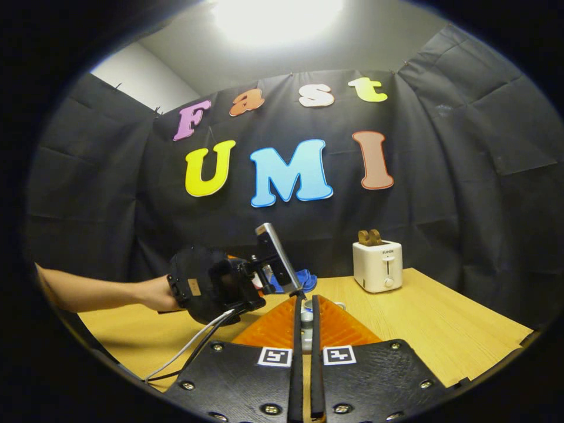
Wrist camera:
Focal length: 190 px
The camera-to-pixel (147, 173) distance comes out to 0.855 m.
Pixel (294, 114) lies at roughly 0.837 m from the camera.
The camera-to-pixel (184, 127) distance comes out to 0.950 m.
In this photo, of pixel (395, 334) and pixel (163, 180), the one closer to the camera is pixel (395, 334).
